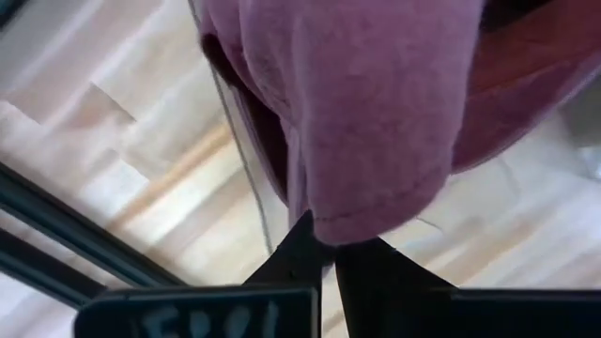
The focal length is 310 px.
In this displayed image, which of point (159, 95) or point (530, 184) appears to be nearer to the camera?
point (159, 95)

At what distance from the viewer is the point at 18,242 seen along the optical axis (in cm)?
27.4

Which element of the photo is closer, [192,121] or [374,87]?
[374,87]

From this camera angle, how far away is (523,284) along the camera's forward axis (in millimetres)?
413

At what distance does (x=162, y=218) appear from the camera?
0.298 m

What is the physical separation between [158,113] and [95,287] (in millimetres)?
193

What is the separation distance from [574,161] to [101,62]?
1.603ft

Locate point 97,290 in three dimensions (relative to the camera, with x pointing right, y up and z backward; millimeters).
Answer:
(-208, -120, -305)

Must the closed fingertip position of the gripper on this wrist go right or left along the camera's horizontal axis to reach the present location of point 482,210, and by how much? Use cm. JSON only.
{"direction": "right", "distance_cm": 19.9}

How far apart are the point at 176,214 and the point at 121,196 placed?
5.1 centimetres

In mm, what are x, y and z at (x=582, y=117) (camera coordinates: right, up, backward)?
(300, 58, -323)

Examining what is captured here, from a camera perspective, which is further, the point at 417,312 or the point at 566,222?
the point at 566,222

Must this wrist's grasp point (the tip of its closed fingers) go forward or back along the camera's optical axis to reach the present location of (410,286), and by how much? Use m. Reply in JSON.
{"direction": "back", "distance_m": 0.051}

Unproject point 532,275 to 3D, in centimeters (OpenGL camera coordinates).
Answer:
(31.2, -14.1, -40.9)

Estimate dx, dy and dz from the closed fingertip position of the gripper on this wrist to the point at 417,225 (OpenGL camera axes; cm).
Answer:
(12.1, -4.3, -23.8)

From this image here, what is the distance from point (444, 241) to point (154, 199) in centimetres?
32.5

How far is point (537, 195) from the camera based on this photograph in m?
0.358

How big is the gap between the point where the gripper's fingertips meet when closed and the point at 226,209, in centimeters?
21.4

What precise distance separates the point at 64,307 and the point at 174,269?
0.114 meters

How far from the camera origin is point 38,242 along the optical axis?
27.9 cm

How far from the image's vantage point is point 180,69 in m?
0.250

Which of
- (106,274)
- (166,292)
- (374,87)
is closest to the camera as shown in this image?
(166,292)

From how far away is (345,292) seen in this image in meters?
0.085

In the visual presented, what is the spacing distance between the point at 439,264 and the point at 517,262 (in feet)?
0.372

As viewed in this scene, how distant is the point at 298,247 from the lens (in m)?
0.075

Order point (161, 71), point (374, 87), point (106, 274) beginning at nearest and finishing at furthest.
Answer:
point (374, 87) → point (161, 71) → point (106, 274)

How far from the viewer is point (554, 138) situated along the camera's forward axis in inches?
12.94
